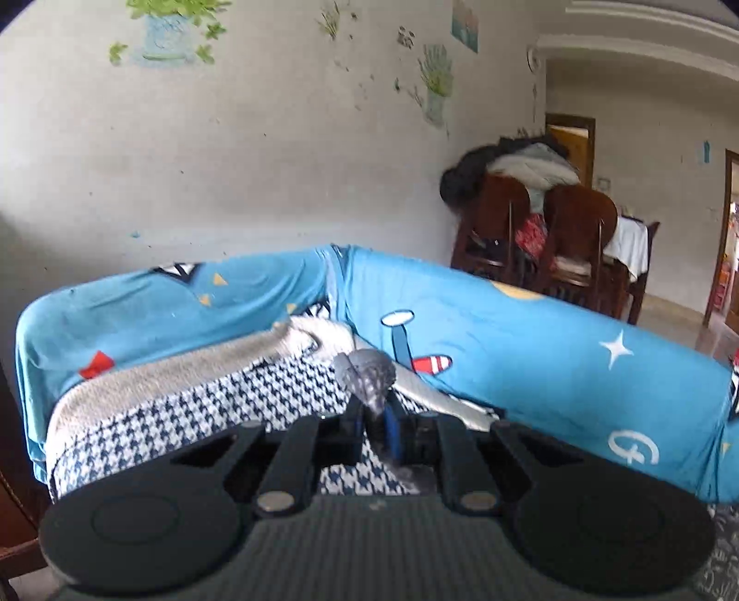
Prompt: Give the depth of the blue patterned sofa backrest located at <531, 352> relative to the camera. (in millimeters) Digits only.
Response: 428

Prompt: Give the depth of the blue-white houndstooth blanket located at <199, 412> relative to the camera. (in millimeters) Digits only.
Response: 397

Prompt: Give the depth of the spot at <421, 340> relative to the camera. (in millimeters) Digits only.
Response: 546

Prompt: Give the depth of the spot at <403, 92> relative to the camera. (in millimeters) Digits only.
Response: 1228

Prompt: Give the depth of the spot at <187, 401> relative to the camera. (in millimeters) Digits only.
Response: 410

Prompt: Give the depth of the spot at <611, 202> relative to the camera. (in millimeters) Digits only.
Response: 1173

